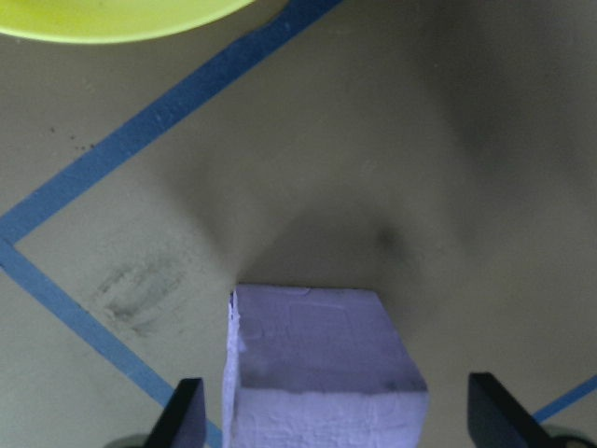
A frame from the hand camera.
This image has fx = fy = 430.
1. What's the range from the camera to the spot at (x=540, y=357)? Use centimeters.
~21.9 cm.
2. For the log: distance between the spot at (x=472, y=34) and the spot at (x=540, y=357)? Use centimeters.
~16.3 cm.
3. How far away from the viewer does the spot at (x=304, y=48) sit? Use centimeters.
~14.5 cm.
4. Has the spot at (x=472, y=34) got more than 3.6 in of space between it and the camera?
Yes.
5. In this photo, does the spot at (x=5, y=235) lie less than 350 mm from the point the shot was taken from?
Yes.
